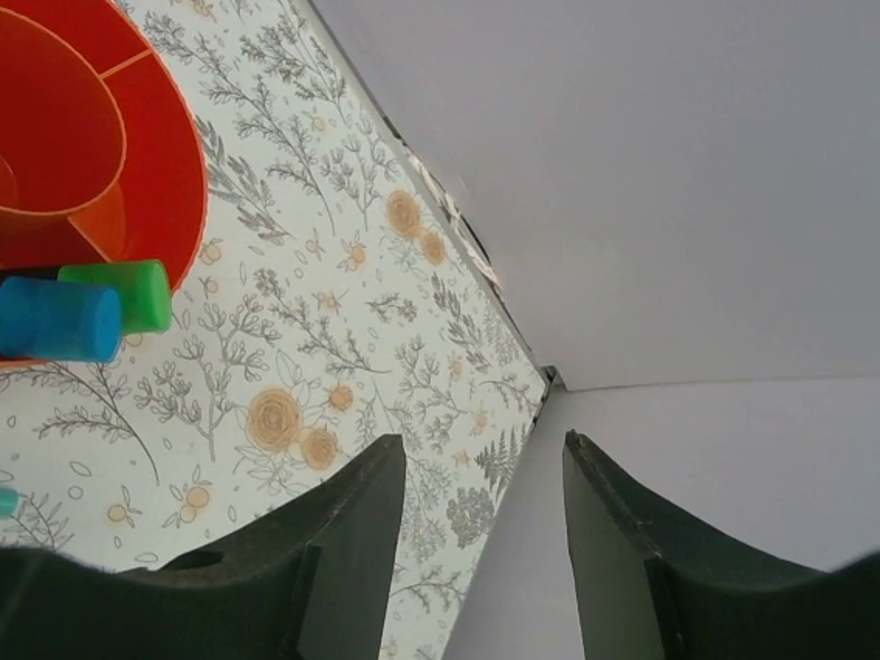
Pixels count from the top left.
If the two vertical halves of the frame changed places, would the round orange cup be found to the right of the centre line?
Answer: yes
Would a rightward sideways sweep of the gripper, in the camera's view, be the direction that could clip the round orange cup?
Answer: no
